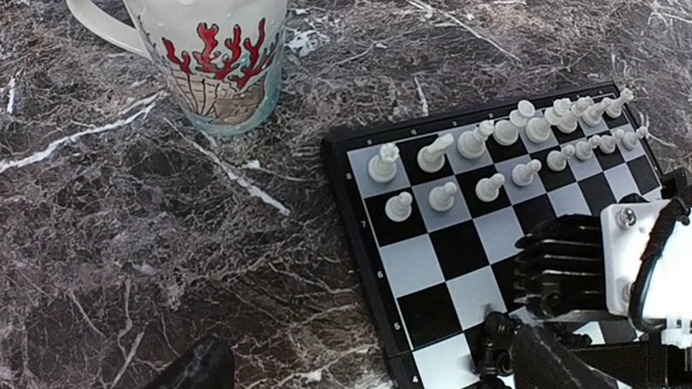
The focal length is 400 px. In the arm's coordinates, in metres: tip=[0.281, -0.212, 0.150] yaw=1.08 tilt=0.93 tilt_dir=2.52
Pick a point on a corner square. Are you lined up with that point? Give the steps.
Corner square: at (427, 312)
Where the gripper would land if lowered straight down: (330, 350)
Offset right in the image ≈ 0.054 m
Offset up in the image ≈ 0.022 m
Image right, in the arm's axes = (cos(yaw), sin(yaw)) = (cos(1.08), sin(1.08)) = (0.471, 0.882)
Image up, in the arm's axes = (-sin(yaw), cos(yaw)) = (-0.882, 0.471)
Move = offset right × image right + offset up × image up = 0.054 × (0.471, 0.882) + 0.022 × (-0.882, 0.471) = (0.006, 0.058) m
Target = tip + move = (0.281, -0.212) + (0.006, 0.058) = (0.287, -0.154) m
Distance to move = √(0.006² + 0.058²) = 0.058 m
Lined up (within 0.02 m)? 0.058 ≥ 0.02, so no
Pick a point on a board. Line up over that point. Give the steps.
Board: at (436, 270)
Where the gripper would land if lowered straight down: (330, 350)
Offset right in the image ≈ 0.060 m
Offset up in the image ≈ 0.047 m
Image right, in the arm's axes = (cos(yaw), sin(yaw)) = (cos(1.08), sin(1.08)) = (0.471, 0.882)
Image up, in the arm's axes = (-sin(yaw), cos(yaw)) = (-0.882, 0.471)
Move = offset right × image right + offset up × image up = 0.060 × (0.471, 0.882) + 0.047 × (-0.882, 0.471) = (-0.013, 0.075) m
Target = tip + move = (0.281, -0.212) + (-0.013, 0.075) = (0.268, -0.137) m
Distance to move = √((-0.013)² + 0.075²) = 0.076 m
Lined up already (within 0.02 m)? 0.076 ≥ 0.02, so no
